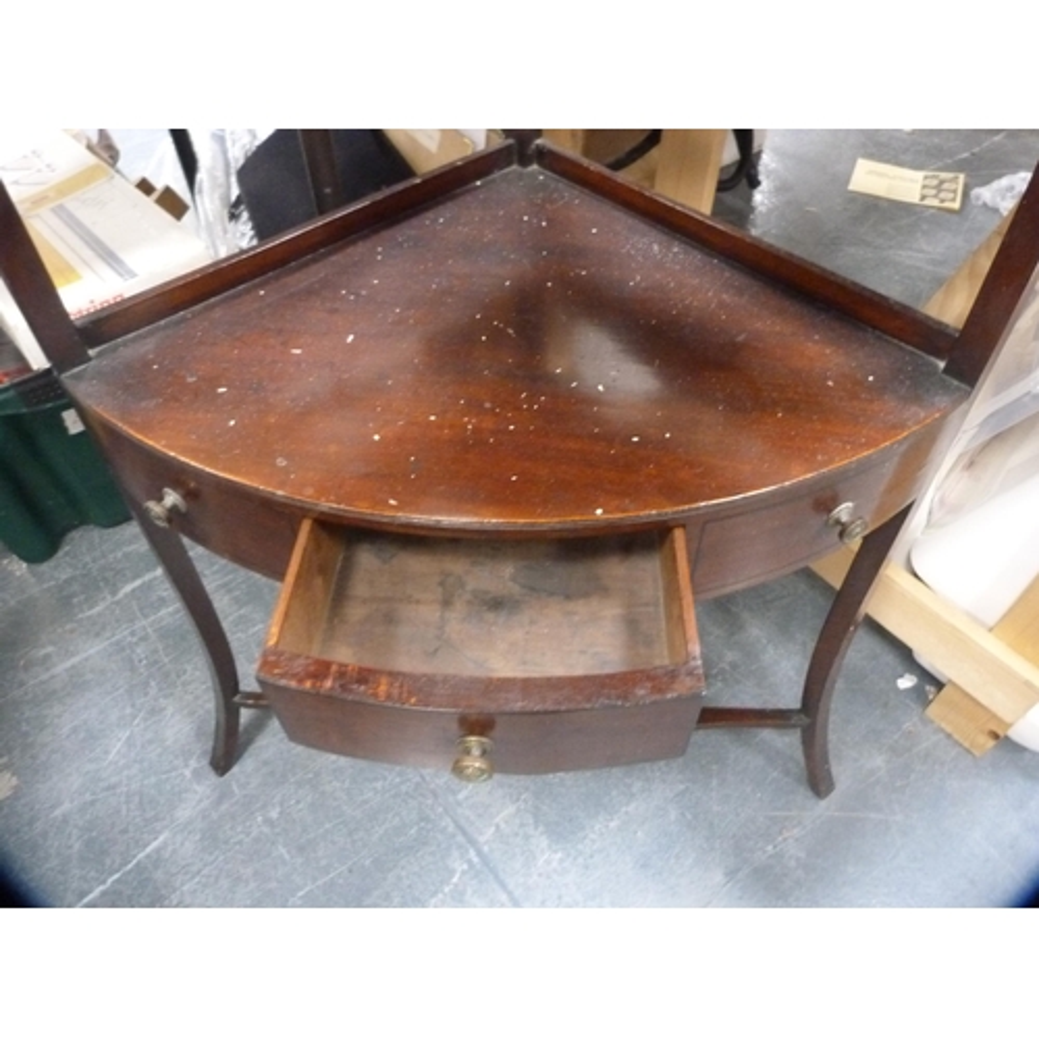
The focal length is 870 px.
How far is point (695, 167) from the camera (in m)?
1.111
